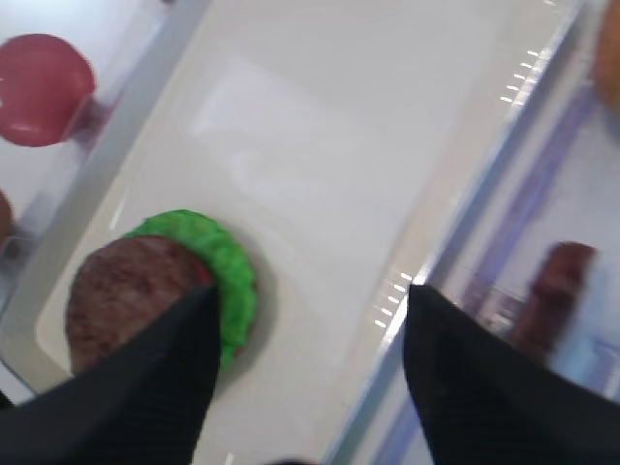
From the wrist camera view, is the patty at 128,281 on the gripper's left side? yep
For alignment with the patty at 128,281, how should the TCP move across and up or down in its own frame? Left 10.0 centimetres and down 6.0 centimetres.
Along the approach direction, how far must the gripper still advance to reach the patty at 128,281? Approx. 12.5 centimetres.
